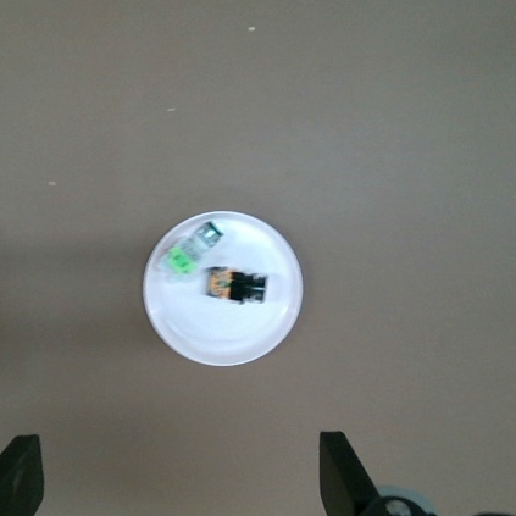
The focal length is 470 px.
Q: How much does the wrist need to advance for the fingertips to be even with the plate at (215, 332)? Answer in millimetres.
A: That'd be 406 mm.
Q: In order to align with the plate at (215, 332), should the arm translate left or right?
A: Right, no doubt.
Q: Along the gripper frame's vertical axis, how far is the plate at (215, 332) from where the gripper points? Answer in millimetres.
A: It's 63 mm down.
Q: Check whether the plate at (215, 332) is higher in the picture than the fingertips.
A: Yes.
